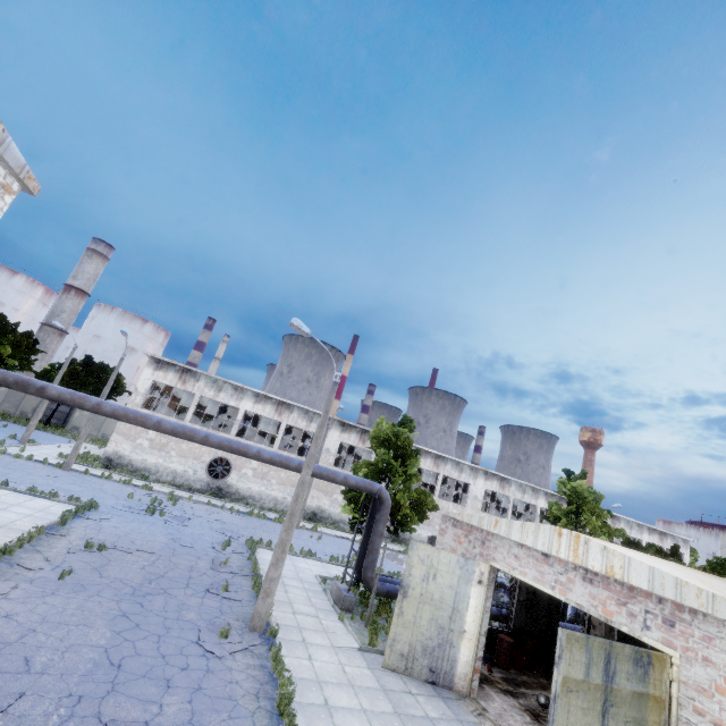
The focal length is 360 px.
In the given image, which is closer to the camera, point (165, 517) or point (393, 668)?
point (393, 668)

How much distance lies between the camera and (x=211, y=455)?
106 ft

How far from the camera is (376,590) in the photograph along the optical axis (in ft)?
48.8

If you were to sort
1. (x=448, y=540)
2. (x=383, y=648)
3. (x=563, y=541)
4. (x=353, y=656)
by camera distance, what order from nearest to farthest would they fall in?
(x=563, y=541)
(x=353, y=656)
(x=383, y=648)
(x=448, y=540)

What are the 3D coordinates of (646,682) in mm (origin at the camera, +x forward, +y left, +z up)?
(7094, -5531, -6240)

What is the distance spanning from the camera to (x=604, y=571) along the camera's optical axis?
29.0 feet

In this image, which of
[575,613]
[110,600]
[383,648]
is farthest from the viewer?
[575,613]

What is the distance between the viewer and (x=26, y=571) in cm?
1105

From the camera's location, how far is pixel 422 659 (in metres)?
11.6

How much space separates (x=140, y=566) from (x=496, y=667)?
1431 centimetres

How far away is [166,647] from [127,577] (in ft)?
14.1

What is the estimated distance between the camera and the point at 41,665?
7.63 m

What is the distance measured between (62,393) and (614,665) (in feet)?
58.9

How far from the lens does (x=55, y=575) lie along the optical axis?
11281 mm

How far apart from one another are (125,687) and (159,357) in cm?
2842

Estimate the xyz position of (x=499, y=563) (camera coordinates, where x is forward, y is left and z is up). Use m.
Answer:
(12.12, -4.57, -6.69)

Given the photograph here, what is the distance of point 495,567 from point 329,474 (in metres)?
7.45

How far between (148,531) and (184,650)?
33.7 ft

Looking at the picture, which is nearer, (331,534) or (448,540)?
(448,540)

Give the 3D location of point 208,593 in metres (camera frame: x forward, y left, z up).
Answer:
(13.22, 5.64, -8.41)

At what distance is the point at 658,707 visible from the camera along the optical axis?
7.05 m

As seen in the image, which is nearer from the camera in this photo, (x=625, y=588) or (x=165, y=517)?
(x=625, y=588)

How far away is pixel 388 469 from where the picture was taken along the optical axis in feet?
62.8
